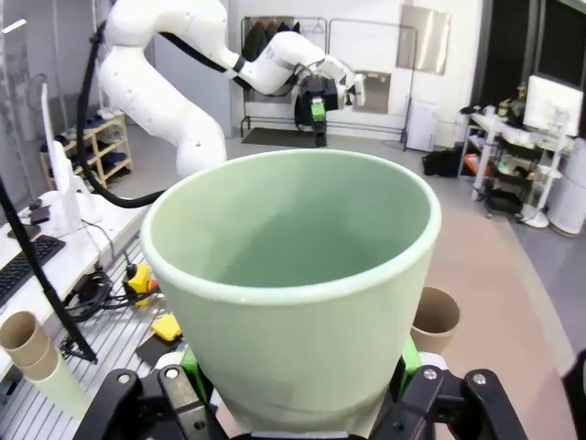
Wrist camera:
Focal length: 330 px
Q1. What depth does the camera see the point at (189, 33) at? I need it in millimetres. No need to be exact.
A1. 606 millimetres

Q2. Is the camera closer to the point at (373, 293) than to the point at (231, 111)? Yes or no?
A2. yes

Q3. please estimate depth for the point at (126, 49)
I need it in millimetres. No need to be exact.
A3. 526 millimetres

